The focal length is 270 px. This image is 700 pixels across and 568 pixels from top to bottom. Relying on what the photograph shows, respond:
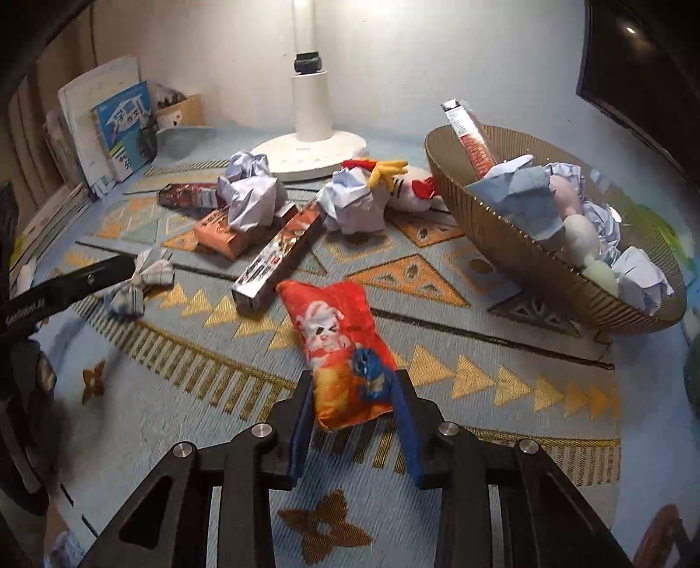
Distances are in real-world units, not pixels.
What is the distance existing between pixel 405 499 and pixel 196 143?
0.576m

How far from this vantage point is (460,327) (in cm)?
15.9

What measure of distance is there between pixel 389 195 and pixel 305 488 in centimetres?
21.3

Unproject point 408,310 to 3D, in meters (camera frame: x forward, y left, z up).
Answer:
(0.167, -0.035, -0.001)

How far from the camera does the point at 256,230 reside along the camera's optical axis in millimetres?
203

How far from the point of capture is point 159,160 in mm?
368

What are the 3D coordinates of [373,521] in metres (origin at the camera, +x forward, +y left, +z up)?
(0.097, -0.010, -0.098)

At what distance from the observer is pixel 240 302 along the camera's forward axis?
0.160m

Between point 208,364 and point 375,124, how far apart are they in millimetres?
390

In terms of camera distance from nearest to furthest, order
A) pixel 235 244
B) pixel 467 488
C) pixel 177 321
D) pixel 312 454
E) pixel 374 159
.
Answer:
pixel 467 488 < pixel 312 454 < pixel 177 321 < pixel 235 244 < pixel 374 159

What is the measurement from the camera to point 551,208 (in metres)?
0.112

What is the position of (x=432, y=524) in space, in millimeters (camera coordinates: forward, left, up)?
(93, -38, -102)

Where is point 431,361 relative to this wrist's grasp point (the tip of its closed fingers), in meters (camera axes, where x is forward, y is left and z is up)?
(0.016, -0.043, 0.007)

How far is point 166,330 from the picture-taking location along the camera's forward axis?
160 mm

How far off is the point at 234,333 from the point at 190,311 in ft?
0.152

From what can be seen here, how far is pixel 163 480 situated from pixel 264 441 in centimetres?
3.5

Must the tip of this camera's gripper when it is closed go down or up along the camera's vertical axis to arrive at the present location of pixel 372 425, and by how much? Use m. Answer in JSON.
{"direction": "down", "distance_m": 0.022}

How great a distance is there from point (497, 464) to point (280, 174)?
0.299 meters

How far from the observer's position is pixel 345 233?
19.9 cm

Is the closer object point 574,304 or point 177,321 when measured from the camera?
point 574,304

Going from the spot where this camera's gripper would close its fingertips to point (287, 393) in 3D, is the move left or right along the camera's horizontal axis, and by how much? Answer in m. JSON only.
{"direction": "left", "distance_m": 0.036}

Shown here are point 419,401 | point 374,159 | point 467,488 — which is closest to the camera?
point 467,488

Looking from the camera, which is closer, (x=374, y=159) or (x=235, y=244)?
(x=235, y=244)

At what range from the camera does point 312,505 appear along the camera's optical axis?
3.99 inches

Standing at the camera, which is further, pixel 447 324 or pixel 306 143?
pixel 306 143

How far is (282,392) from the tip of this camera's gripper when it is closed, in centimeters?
4.0

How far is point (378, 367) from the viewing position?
0.115 meters
